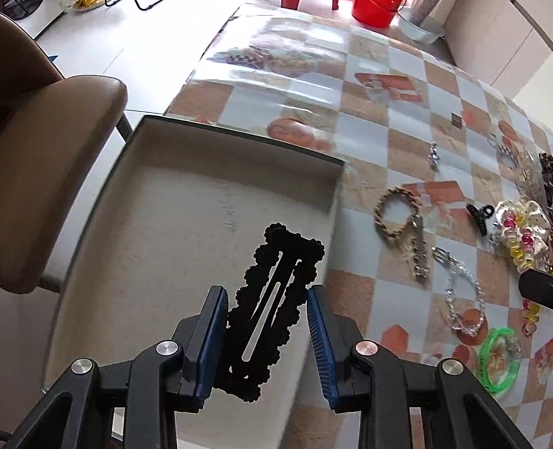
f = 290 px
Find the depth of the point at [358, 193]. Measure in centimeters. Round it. 29cm
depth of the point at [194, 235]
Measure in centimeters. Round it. 26cm
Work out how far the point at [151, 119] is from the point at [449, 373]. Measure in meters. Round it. 0.31m
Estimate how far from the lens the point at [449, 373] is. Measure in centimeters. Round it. 6cm
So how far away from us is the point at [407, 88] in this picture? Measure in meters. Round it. 0.36m
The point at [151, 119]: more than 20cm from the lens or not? yes
